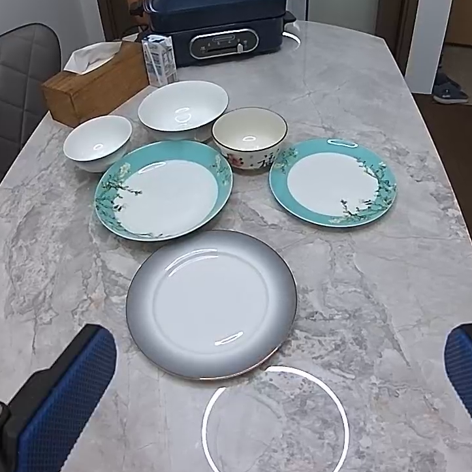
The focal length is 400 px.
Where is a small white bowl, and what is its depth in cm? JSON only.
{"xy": [97, 141], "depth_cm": 62.7}
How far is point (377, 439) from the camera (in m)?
0.356
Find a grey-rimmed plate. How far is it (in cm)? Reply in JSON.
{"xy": [211, 303], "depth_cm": 45.7}
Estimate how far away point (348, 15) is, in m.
1.966
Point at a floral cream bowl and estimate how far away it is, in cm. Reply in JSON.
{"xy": [248, 138], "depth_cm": 60.3}
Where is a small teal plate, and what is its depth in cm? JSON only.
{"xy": [332, 181], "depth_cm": 61.0}
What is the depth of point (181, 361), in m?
0.406
